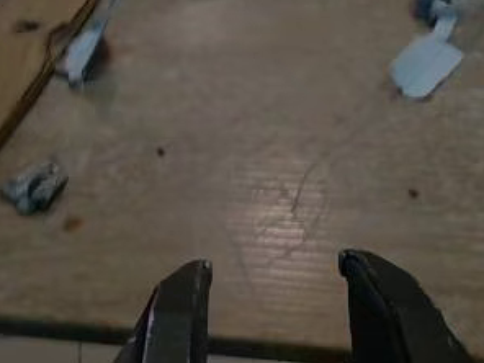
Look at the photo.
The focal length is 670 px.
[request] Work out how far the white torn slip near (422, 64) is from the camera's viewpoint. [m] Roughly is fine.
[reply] 0.24m.
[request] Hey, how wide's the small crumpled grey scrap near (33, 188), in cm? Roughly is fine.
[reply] 2cm.
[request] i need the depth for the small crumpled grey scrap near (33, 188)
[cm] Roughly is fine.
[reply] 20cm.
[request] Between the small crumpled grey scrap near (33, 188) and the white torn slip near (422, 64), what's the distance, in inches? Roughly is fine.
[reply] 6in.
